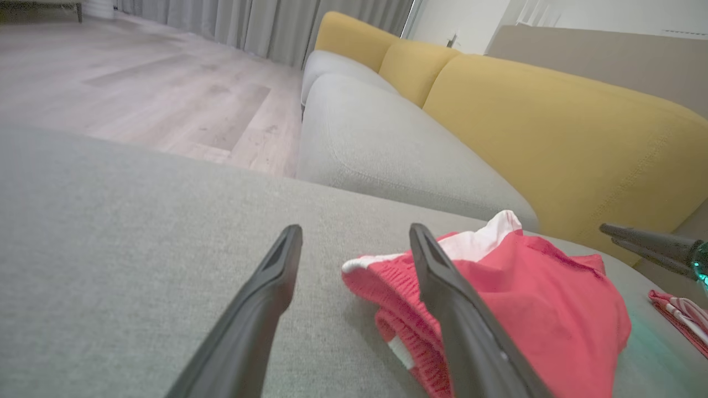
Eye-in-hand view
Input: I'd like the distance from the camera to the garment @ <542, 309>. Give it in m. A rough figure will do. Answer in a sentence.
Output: From the viewpoint of this photo, the garment @ <542, 309> is 0.19 m away.
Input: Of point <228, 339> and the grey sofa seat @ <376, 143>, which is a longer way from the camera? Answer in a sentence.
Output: Looking at point <228, 339> and the grey sofa seat @ <376, 143>, the one further back is the grey sofa seat @ <376, 143>.
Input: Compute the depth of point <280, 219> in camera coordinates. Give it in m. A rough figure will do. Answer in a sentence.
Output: Along the camera's viewing axis, point <280, 219> is 0.24 m out.
